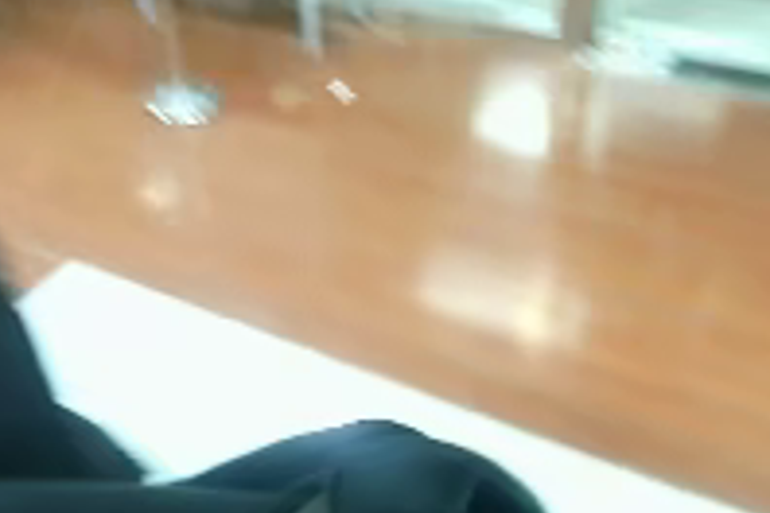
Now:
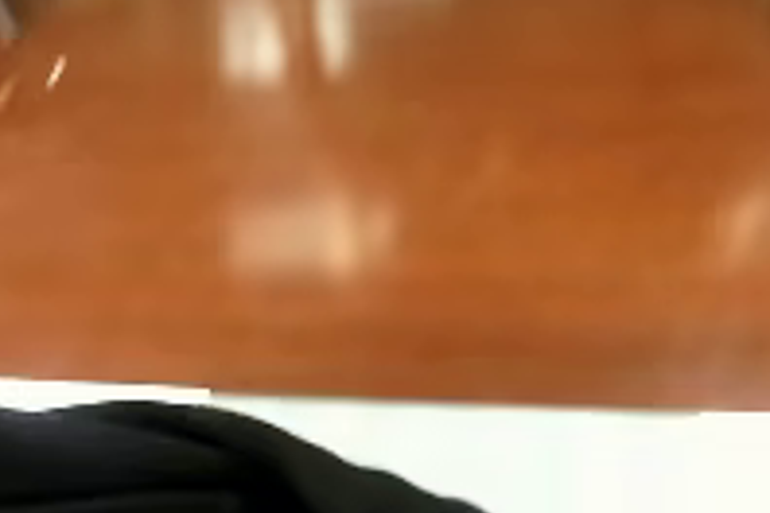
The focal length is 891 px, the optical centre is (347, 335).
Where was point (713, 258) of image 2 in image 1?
out of view
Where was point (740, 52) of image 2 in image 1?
out of view
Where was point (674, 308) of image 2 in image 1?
out of view
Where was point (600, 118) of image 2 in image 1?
out of view
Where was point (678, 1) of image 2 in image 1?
out of view
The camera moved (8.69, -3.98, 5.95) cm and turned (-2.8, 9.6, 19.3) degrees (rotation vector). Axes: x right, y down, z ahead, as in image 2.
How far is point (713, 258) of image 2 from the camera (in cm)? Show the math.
In image 1: out of view, so can't triangulate
Depth by eye ≈ 184.2 cm
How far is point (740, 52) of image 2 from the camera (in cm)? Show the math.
In image 1: out of view, so can't triangulate
Depth by eye ≈ 221.9 cm
